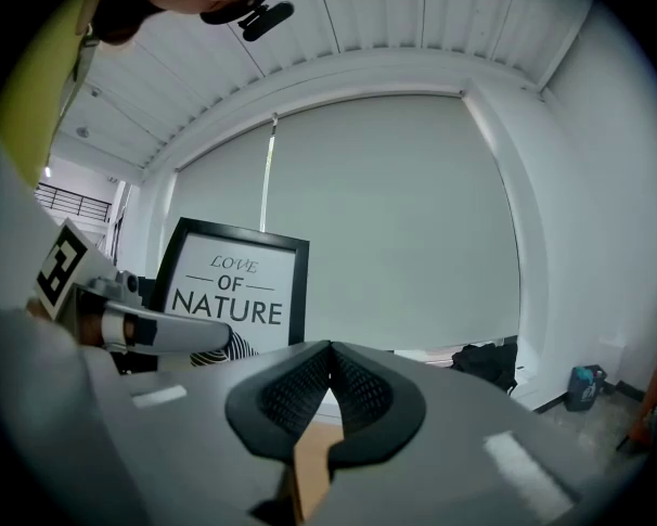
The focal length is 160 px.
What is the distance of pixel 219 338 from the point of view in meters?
0.124

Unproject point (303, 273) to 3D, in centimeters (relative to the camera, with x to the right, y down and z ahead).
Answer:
(-2.9, 1.2, 18.3)

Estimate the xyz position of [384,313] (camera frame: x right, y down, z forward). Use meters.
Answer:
(0.307, 0.282, 0.853)

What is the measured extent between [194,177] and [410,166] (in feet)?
7.032

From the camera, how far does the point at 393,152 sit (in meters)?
0.897

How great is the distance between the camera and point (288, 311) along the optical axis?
0.164 m

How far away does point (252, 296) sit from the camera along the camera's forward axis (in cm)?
15.7

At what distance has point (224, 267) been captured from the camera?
0.154 meters

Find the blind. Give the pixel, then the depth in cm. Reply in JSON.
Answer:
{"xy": [394, 227], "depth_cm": 87.1}

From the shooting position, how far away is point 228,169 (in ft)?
4.165

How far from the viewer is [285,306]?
0.165 metres

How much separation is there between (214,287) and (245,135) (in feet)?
6.033

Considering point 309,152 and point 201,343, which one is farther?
point 309,152

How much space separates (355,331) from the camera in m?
0.888

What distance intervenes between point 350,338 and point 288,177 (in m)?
1.145

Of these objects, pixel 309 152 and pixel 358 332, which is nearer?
pixel 358 332

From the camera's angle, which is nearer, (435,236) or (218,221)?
(435,236)

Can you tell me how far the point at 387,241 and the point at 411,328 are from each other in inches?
19.75
